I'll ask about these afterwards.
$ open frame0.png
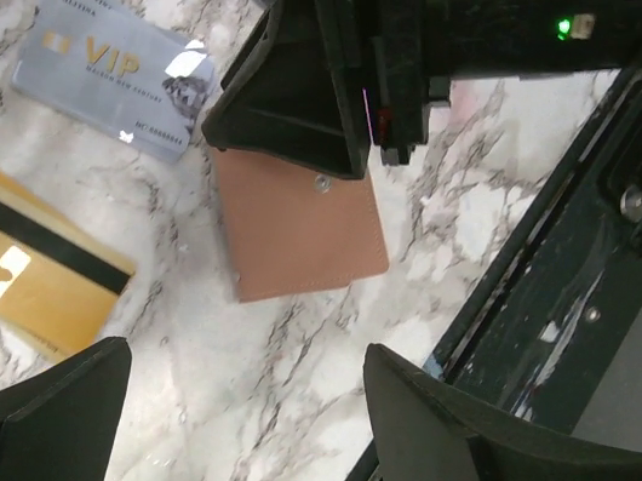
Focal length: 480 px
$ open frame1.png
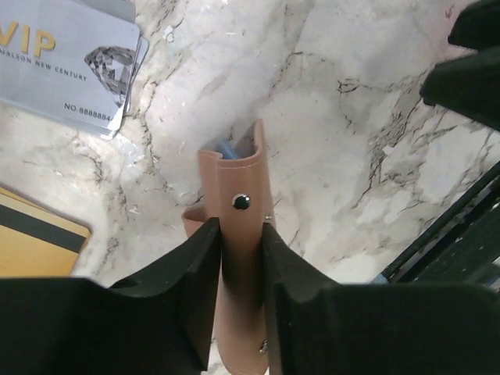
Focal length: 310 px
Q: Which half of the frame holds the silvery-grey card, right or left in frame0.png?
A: Left.
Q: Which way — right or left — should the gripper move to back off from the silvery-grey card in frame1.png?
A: Right.
